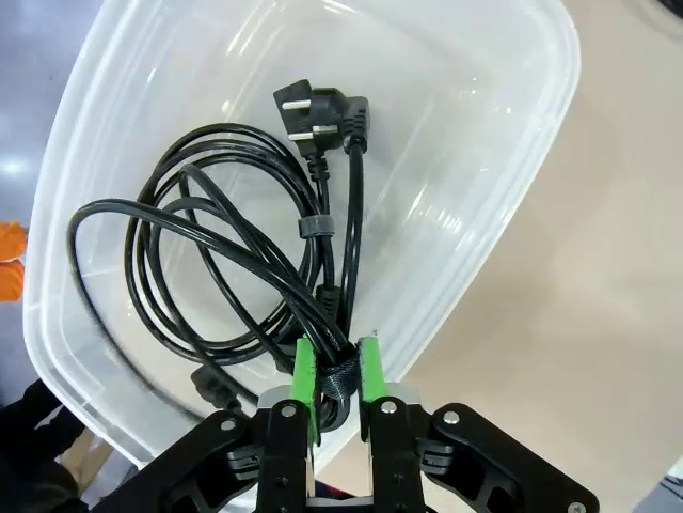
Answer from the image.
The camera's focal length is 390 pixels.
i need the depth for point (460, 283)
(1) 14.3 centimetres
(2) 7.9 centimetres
1
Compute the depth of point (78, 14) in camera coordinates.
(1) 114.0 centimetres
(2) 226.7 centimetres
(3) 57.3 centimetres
1
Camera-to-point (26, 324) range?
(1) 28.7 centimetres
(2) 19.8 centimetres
2
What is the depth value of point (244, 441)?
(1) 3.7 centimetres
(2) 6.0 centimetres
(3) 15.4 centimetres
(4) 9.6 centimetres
4
